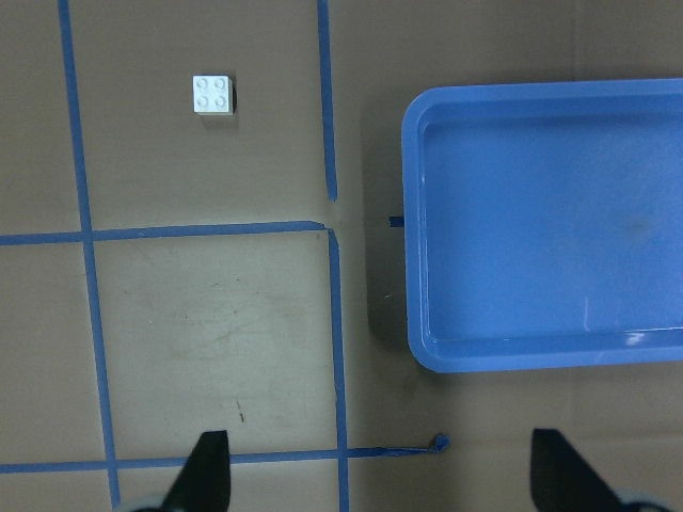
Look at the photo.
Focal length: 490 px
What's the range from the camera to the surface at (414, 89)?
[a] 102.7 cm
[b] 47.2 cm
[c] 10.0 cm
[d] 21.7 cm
b
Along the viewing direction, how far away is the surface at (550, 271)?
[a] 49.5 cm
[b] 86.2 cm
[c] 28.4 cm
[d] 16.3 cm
a
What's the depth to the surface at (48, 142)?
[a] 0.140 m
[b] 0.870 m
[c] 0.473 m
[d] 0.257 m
c
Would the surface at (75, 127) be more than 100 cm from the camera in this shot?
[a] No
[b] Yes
a
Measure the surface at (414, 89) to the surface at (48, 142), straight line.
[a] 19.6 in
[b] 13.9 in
b
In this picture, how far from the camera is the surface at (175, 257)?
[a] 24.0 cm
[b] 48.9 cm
b
